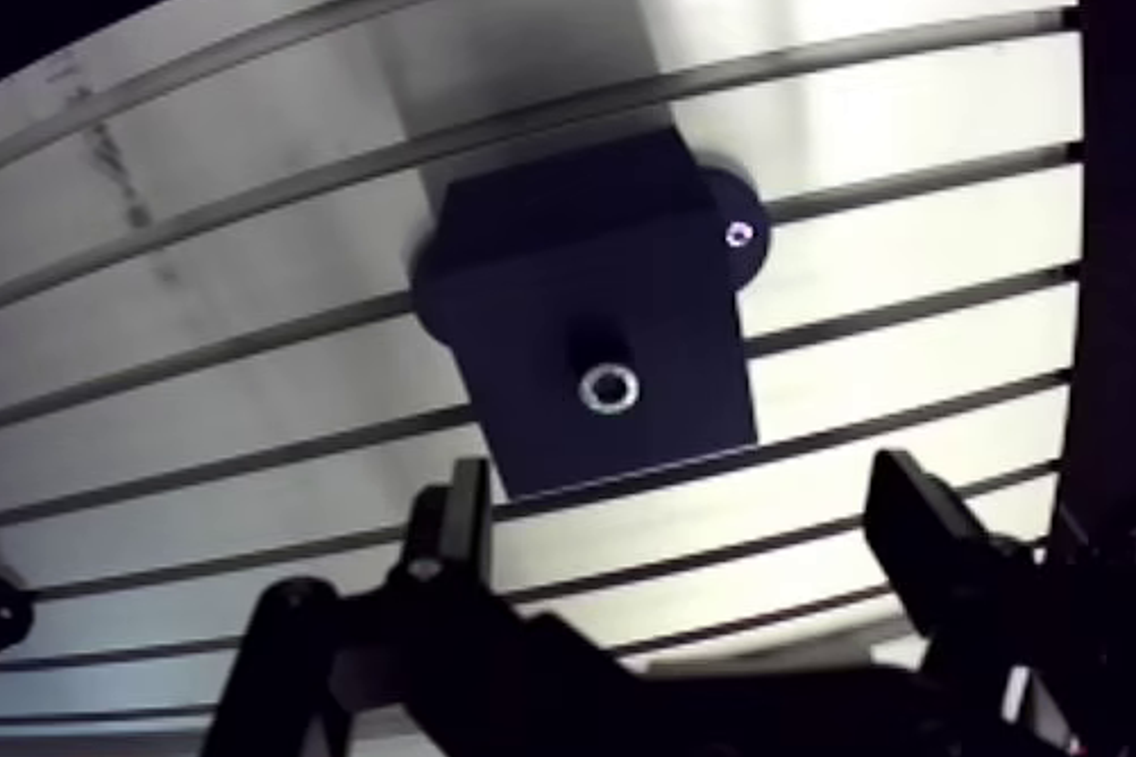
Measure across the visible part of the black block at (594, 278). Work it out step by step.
Physical span ≈ 9.6 cm
Edges: (566, 153), (637, 469)
Span in the image = √((637 - 566)² + (469 - 153)²) = 324 px
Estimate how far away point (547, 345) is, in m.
0.222
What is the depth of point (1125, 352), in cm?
142.9
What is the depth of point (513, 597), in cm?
37.7
